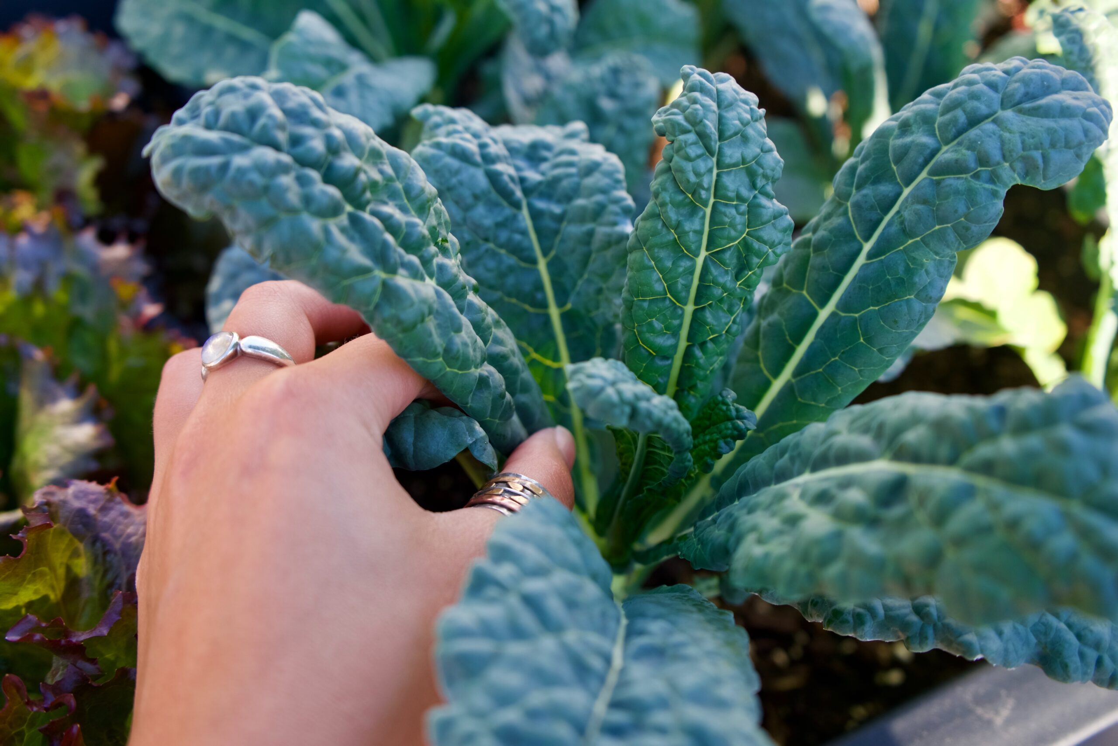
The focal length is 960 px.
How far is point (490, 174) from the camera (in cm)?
26.4
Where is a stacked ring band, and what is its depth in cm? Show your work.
Position in the image: (508, 493)
Endpoints: (466, 503), (543, 487)
Apparent size = √((543 − 466)² + (503 − 487)²) = 79 px
Real size ≈ 1.9 cm
Depth = focal length × real size ÷ apparent size = 960 × 1.9 ÷ 79 = 23.1 cm
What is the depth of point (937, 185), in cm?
23.1
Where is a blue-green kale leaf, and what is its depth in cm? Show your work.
Position in the image: (346, 235)
Endpoints: (192, 97), (548, 416)
Apparent size = √((548 − 192)² + (416 − 97)²) = 478 px
Real size ≈ 10.0 cm
Depth = focal length × real size ÷ apparent size = 960 × 10.0 ÷ 478 = 20.1 cm
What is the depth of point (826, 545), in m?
0.18
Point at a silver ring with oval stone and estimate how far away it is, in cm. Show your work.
Position in the image: (238, 348)
Endpoints: (202, 351), (286, 350)
Apparent size = √((286 − 202)² + (351 − 350)²) = 84 px
Real size ≈ 2.0 cm
Depth = focal length × real size ÷ apparent size = 960 × 2.0 ÷ 84 = 22.9 cm
